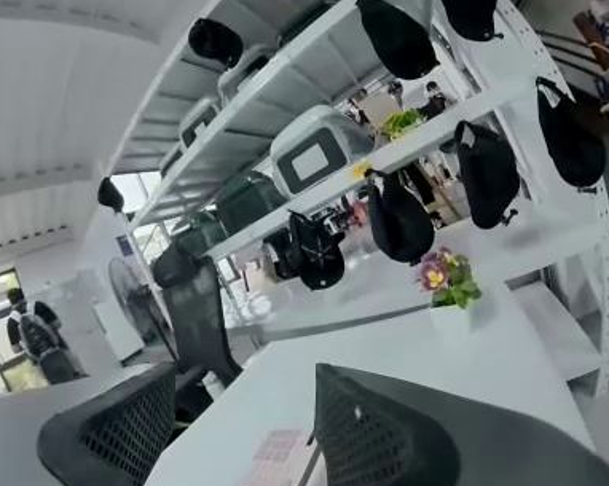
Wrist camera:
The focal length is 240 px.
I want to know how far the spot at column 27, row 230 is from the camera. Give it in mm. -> 2238 millimetres
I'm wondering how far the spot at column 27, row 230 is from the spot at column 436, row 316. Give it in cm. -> 489.8 centimetres
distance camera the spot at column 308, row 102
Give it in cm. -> 108.3 centimetres
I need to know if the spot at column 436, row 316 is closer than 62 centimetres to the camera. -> Yep
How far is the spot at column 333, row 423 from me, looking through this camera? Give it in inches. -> 3.0 inches
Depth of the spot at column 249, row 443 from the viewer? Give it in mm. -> 327 millimetres
